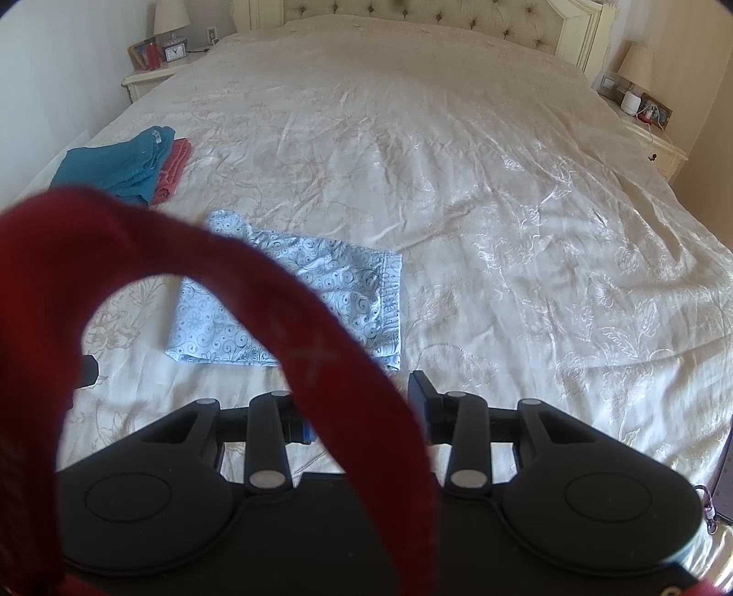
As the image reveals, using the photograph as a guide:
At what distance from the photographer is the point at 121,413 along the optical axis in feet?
0.951

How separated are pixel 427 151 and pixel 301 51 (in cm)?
79.2

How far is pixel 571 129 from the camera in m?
0.752

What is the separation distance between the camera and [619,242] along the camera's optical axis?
1.572 feet

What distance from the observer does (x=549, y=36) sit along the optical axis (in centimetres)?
108.3

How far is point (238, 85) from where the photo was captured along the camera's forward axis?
771mm

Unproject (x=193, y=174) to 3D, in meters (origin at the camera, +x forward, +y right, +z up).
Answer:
(0.528, -0.318, 0.230)

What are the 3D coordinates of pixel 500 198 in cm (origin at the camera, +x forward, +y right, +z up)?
(52.9, 22.0, 17.5)

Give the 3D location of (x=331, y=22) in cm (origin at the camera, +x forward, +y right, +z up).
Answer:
(109.3, -16.6, 119.5)

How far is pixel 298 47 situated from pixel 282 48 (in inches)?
2.36

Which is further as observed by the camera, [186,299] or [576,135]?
[576,135]

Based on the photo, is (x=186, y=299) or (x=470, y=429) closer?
(x=470, y=429)

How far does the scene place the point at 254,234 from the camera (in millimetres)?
429

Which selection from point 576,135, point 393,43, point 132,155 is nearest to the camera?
point 132,155

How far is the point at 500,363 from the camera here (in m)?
0.359

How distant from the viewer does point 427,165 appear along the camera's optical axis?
56.7 cm

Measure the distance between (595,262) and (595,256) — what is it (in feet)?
0.055

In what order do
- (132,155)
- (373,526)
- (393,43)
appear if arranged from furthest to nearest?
(393,43) → (132,155) → (373,526)

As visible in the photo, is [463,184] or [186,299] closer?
[186,299]

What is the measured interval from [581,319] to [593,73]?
5.409 ft

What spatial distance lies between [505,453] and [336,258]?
280 mm

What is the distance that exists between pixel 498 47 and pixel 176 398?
1.503 meters

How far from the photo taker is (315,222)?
462mm
